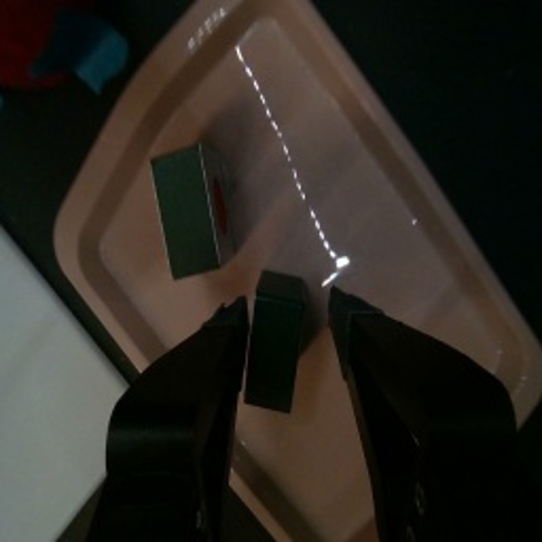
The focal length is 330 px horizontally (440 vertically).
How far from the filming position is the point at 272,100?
0.16 m

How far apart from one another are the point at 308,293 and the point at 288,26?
9.4cm

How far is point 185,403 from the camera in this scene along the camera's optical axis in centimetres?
7.5

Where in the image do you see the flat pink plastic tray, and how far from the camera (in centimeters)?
(403, 212), 16.2 centimeters

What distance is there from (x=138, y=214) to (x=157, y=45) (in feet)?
0.20

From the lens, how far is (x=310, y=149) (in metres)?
0.16

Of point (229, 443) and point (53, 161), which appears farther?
point (53, 161)

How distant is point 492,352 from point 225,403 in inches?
5.57

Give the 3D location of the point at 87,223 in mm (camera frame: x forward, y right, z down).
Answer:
(160, -90, -18)

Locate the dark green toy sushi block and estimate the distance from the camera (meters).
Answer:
(282, 339), 0.130 meters

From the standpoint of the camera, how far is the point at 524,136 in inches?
6.26

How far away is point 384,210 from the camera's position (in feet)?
0.53

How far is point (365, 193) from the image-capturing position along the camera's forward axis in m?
0.16

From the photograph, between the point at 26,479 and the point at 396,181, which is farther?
the point at 26,479

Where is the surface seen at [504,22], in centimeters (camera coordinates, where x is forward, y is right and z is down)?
(15.4, 10.9, -8.8)

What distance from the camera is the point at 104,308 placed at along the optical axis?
6.43 inches

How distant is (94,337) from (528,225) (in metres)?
0.23

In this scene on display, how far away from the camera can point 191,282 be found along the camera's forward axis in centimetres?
16.8

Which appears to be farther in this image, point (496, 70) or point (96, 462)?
point (96, 462)
